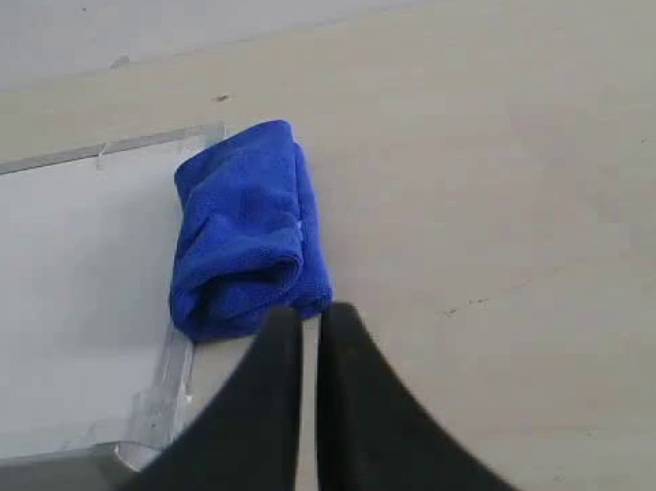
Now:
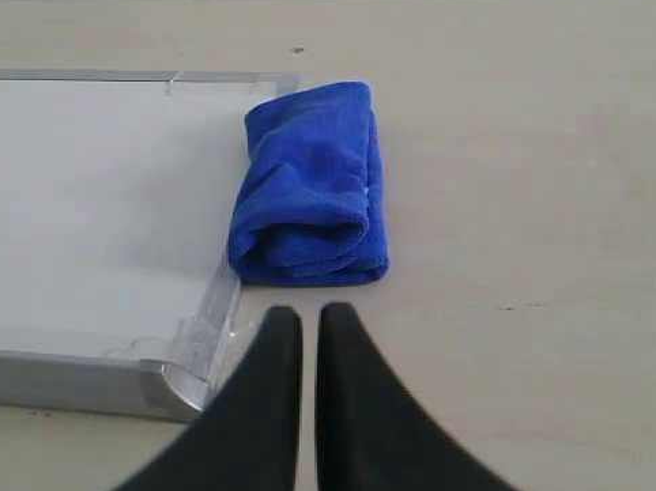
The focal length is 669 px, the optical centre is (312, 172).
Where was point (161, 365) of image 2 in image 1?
[115, 446]
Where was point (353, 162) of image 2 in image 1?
[282, 199]
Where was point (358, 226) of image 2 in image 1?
[293, 263]
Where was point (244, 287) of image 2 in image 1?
[195, 347]
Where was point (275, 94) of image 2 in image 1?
[201, 147]
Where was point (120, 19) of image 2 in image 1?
[42, 103]
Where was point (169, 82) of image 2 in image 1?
[98, 156]
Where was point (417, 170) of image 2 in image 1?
[349, 194]
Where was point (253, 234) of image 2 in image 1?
[194, 292]
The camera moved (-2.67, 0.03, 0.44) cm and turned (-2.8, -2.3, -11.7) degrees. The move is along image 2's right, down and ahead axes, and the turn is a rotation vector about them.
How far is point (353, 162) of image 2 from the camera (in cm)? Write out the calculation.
Same point in image 1: (282, 199)
Lens distortion: small
Corrected for the turn = (282, 199) rotated by (2.8, 2.3, 11.7) degrees = (307, 163)
Disparity in x = 307 - 353 = -46 px
Pixels from centre = 307 - 312 = -5 px
Depth = (focal length * move right - pixels from centre * move ahead) / disparity = (669 * (-2.67) - (-5) * 0.44) / (-46) = (-1786.23 - (-2.2)) / (-46) = -1784.03 / (-46) = 38.8 cm
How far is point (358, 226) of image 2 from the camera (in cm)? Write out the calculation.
Same point in image 1: (293, 263)
Lens distortion: small
Corrected for the turn = (293, 263) rotated by (2.8, 2.3, 11.7) degrees = (305, 227)
Disparity in x = 305 - 358 = -53 px
Pixels from centre = 305 - 312 = -7 px
Depth = (focal length * move right - pixels from centre * move ahead) / disparity = (669 * (-2.67) - (-7) * 0.44) / (-53) = (-1786.23 - (-3.08)) / (-53) = -1783.15 / (-53) = 33.6 cm
